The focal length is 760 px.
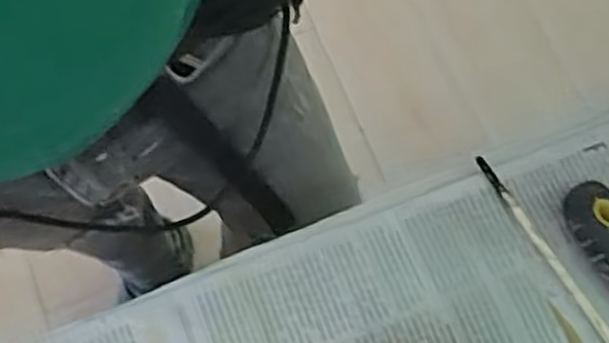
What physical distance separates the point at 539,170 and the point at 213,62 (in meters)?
0.239

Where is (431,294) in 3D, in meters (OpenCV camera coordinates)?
(0.066, 0.064, 0.391)

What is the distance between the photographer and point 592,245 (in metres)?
0.382

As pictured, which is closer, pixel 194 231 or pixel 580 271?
pixel 580 271

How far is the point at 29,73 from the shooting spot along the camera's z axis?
30.6 cm

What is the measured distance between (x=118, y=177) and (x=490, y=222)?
0.852 feet

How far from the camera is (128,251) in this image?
1097mm

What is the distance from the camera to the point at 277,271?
1.307 feet

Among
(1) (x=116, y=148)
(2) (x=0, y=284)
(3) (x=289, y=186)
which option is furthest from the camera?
(2) (x=0, y=284)

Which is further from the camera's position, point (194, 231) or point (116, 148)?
point (194, 231)

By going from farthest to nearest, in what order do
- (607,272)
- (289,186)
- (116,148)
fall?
(289,186)
(116,148)
(607,272)

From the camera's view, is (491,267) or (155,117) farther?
(155,117)

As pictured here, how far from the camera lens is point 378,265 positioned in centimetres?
39.9

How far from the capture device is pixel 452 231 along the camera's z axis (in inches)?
15.96

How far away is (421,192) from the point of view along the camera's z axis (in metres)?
0.418

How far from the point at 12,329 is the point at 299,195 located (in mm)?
727

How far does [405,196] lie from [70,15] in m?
0.205

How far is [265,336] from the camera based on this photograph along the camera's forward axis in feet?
1.257

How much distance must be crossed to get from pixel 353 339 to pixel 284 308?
0.039 meters

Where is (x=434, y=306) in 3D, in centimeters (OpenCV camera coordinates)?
(6.8, 7.1, 38.9)

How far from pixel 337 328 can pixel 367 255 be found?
0.042 meters

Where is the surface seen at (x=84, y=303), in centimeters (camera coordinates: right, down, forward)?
(-34.3, 20.9, 119.7)

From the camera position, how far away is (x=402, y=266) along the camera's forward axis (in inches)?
15.67
